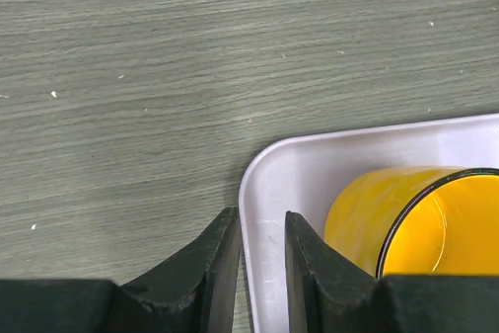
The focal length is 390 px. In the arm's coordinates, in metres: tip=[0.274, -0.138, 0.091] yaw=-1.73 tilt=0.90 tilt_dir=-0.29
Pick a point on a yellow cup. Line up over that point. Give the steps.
Yellow cup: pixel (453, 233)
Spot straight below the gripper: (241, 205)
Gap right in the image ≈ 0.123 m
Gap up in the image ≈ -0.016 m
Image right, in the arm's axes = (cos(yaw), sin(yaw)) = (cos(-1.73), sin(-1.73)) = (-0.159, -0.987)
Image up, in the arm's axes = (-sin(yaw), cos(yaw)) = (0.987, -0.159)
Move = gap right * image right + gap up * image up = 0.123 * (-0.159, -0.987) + (-0.016) * (0.987, -0.159) = (-0.035, -0.119) m
Goal = tip + move = (0.274, -0.138) + (-0.035, -0.119) = (0.239, -0.257) m
Length of the move = sqrt((-0.035)^2 + (-0.119)^2) = 0.124 m
Lined up to begin with (within 0.02 m)? 0.124 >= 0.02, so no
